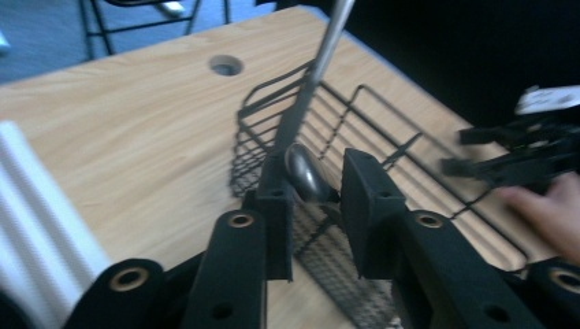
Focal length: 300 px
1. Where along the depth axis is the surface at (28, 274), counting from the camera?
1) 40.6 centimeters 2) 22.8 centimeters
2
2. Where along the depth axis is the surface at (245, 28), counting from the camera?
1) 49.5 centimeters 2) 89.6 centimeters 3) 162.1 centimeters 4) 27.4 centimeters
1
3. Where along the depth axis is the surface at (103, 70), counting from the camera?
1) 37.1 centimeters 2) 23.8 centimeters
1
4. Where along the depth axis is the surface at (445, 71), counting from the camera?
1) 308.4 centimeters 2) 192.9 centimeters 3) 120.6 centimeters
3
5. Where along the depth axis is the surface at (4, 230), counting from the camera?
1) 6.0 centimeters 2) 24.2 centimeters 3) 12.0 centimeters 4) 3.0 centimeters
2
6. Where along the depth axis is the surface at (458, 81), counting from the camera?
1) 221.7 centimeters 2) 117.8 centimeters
2
